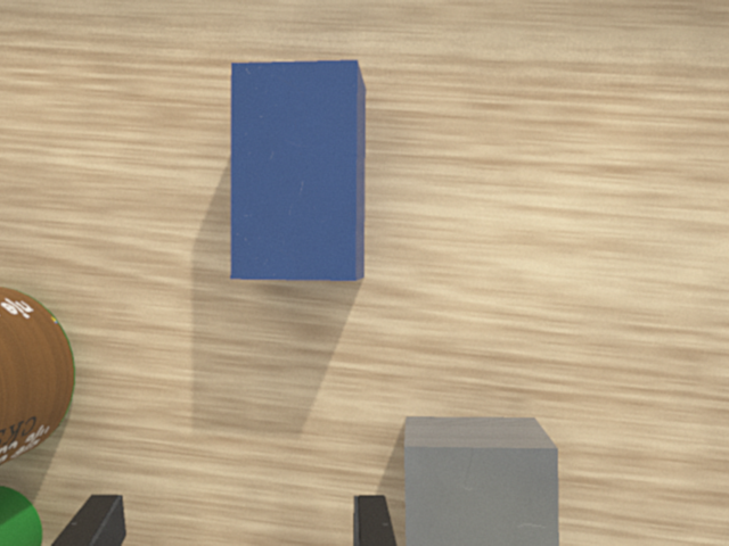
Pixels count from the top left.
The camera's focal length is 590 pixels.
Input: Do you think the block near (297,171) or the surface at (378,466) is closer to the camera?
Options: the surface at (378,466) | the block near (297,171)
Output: the block near (297,171)
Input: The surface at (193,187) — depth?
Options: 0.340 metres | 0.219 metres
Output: 0.219 metres
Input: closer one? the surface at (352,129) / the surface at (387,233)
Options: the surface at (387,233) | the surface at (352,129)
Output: the surface at (352,129)
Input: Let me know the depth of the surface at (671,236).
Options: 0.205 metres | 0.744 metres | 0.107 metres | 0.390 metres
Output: 0.205 metres
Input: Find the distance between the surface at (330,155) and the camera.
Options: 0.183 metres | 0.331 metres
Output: 0.183 metres
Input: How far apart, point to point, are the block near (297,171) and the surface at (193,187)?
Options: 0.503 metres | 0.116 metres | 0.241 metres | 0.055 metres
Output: 0.055 metres
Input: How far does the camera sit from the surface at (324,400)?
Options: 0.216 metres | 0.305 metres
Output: 0.216 metres
